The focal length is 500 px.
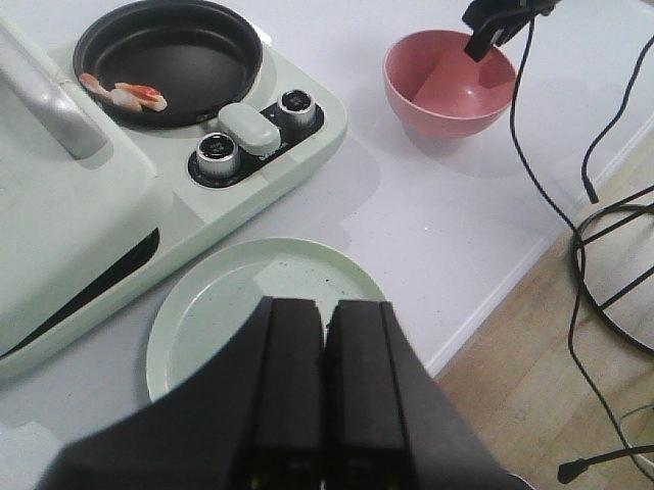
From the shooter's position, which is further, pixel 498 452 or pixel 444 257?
pixel 498 452

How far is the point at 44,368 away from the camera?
14.64 inches

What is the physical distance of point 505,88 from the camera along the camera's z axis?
1.642 ft

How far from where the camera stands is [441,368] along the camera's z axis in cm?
39.1

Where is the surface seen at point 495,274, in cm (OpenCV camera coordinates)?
(14.6, 4.5, 44.0)

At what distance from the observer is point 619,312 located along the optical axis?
1.288 meters

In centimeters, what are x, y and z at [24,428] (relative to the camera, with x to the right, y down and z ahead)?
(-21.0, 14.2, 34.8)

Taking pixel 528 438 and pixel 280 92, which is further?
pixel 528 438

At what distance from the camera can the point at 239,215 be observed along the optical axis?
1.337 feet

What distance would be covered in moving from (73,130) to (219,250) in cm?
16.3

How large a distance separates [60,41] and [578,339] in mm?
1236

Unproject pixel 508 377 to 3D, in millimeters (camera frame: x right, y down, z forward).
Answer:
(421, 361, 1176)

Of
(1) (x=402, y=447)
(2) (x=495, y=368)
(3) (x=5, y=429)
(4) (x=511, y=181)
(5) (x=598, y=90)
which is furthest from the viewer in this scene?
(2) (x=495, y=368)

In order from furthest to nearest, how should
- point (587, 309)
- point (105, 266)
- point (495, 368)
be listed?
point (587, 309)
point (495, 368)
point (105, 266)

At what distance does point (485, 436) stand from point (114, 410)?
951mm

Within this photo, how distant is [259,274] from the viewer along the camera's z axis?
42.0cm

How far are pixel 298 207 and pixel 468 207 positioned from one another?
0.532 ft

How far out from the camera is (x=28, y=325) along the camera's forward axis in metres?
0.306

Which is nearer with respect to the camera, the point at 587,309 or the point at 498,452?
the point at 498,452

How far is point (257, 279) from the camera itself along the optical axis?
0.417 meters

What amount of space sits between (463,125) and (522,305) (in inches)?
37.40

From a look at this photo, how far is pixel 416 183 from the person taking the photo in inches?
19.46
